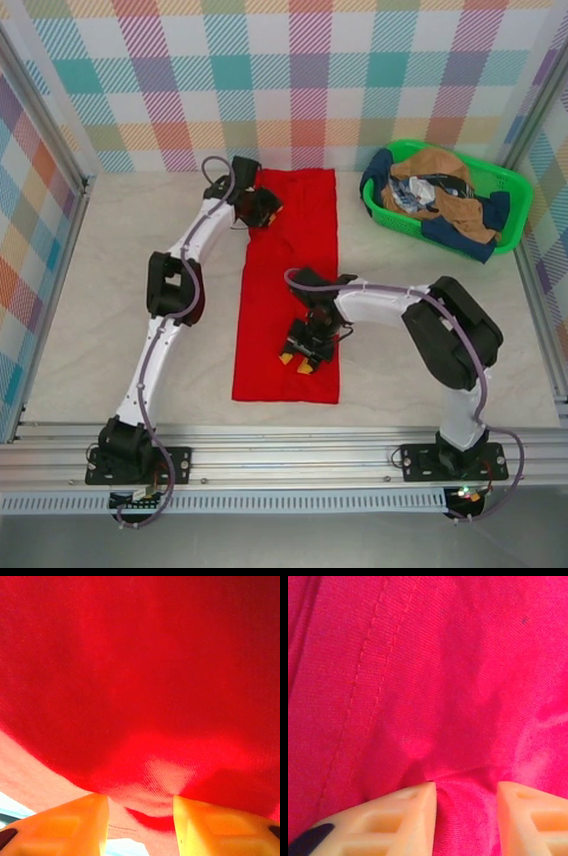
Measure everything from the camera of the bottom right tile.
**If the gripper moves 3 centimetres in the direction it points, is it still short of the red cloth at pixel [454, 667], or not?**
No

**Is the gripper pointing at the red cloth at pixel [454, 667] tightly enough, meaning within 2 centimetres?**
No

